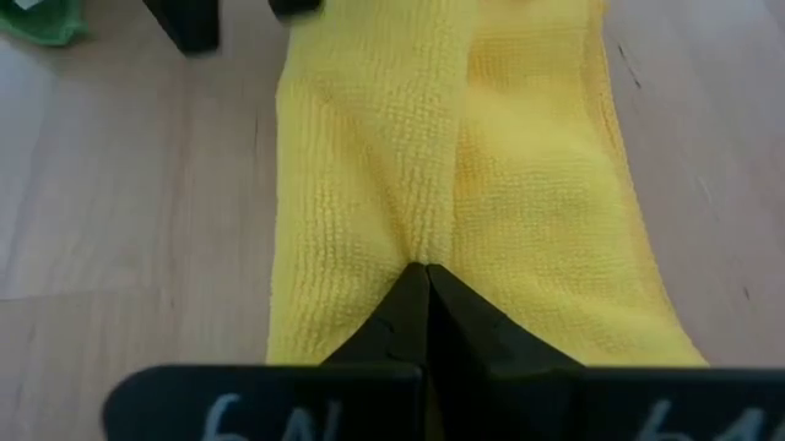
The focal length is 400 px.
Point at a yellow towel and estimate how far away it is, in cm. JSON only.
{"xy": [454, 161], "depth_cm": 11.2}
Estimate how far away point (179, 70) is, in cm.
12.3
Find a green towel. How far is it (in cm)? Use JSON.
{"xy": [47, 23], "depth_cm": 12.6}
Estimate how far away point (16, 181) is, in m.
0.107
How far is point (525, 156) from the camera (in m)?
0.115
